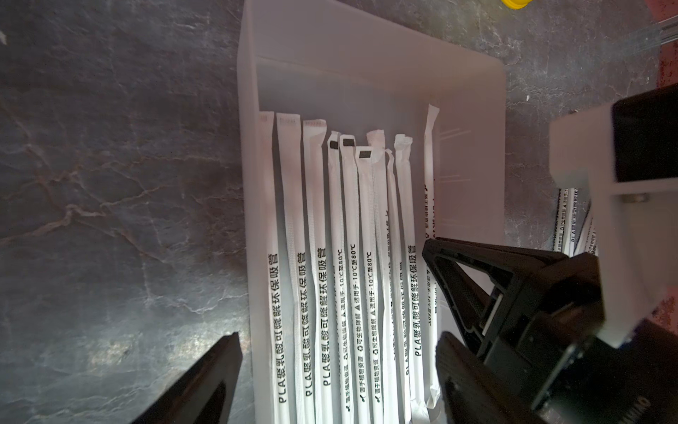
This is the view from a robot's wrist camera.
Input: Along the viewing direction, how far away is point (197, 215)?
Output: 0.138 m.
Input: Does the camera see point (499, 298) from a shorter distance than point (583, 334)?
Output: Nope.
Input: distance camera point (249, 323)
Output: 0.151 m.
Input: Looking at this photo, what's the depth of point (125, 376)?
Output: 0.125 m.
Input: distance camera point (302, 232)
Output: 0.158 m.
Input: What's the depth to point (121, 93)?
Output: 0.121 m.
